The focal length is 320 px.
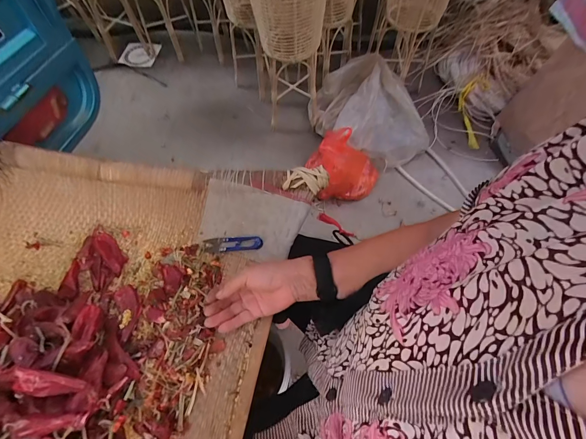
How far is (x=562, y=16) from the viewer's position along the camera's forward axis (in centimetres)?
113.7

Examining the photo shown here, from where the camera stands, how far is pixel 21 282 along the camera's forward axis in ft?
1.880

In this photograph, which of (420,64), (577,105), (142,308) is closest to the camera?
(142,308)

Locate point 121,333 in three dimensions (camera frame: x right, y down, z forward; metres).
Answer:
(-0.264, 0.176, 0.494)

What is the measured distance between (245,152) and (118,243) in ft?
3.234

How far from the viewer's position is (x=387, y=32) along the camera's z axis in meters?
1.842

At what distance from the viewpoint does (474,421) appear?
0.601 ft

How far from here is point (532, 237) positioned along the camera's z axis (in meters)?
0.214

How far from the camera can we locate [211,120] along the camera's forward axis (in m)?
1.464

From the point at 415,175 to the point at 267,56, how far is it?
2.449ft

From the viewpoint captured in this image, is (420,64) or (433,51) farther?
(433,51)

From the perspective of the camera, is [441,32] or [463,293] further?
[441,32]

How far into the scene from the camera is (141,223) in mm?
619

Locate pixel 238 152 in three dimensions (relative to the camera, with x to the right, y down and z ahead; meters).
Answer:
(-0.257, -0.320, 1.519)

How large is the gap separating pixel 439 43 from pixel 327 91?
1.063 metres

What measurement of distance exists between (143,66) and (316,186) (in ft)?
4.960

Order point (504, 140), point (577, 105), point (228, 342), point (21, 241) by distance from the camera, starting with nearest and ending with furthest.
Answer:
point (228, 342) → point (21, 241) → point (577, 105) → point (504, 140)

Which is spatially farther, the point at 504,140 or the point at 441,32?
the point at 441,32

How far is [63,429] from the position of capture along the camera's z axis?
401mm

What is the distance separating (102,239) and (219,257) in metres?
0.231

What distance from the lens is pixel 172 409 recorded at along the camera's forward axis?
1.419ft

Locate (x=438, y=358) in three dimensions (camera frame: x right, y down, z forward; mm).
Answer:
(103, 99, 228)

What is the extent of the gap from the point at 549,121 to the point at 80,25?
7.294ft
